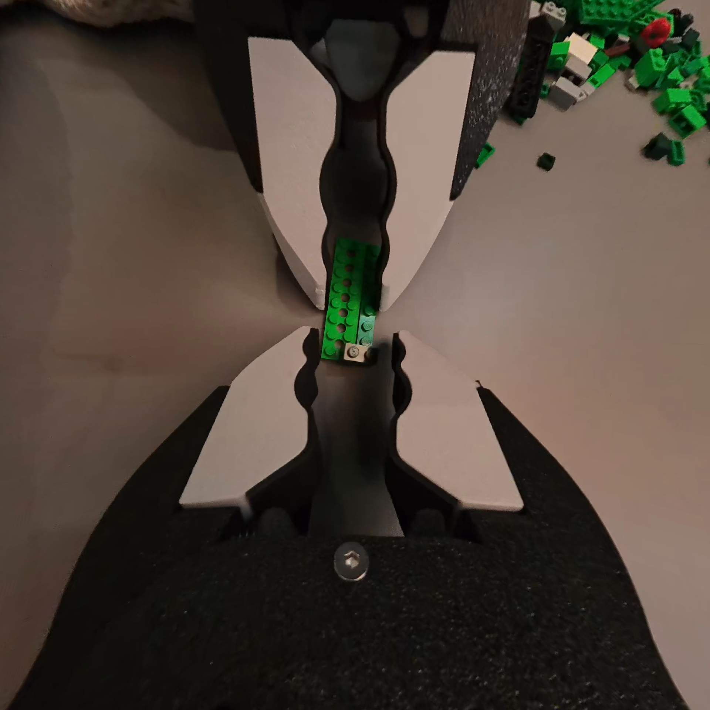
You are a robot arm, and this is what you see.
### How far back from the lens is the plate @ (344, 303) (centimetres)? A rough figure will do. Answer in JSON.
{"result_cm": 15}

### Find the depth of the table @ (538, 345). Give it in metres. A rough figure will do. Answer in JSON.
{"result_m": 0.16}

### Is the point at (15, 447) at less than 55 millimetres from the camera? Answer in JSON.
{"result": false}

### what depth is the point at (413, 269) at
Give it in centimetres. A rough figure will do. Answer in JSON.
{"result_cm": 13}

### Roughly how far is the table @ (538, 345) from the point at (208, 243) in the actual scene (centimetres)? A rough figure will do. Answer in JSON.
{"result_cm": 18}

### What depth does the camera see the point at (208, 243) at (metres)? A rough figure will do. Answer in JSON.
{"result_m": 0.15}

